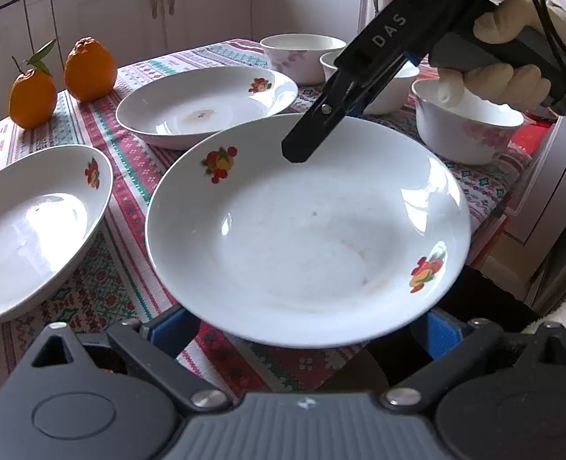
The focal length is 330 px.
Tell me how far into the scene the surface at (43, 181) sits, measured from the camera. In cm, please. It's 23.5cm away.
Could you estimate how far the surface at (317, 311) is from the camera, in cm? It's roughly 15.2cm from the lens.
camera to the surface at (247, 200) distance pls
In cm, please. Maybe 21.0cm.
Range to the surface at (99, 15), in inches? 30.3in from the camera.
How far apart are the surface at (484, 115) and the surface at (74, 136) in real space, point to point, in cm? Roughly 44.7cm in a straight line.
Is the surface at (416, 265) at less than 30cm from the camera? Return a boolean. true
